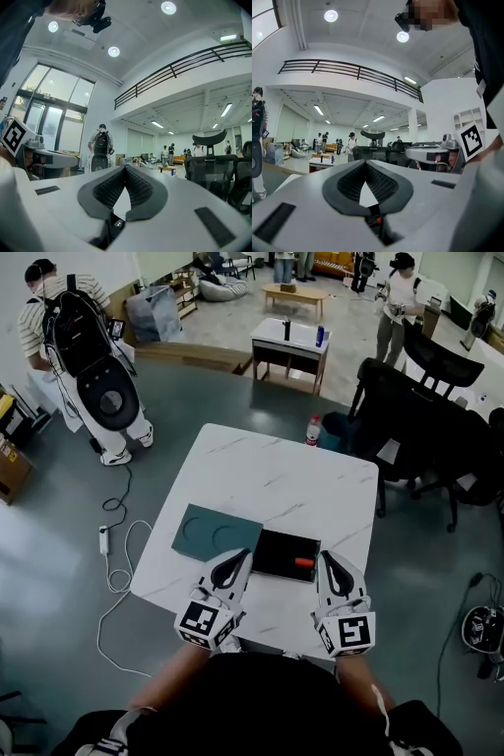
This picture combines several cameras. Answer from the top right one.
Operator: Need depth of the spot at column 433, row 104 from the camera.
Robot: 9.6 feet
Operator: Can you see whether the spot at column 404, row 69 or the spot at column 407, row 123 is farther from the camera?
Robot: The spot at column 407, row 123
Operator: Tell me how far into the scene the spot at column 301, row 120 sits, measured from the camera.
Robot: 10.4 feet
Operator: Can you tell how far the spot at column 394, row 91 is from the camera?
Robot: 8.3 feet
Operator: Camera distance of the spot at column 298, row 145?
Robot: 9.8 feet
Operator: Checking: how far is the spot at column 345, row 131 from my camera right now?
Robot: 15.9 feet
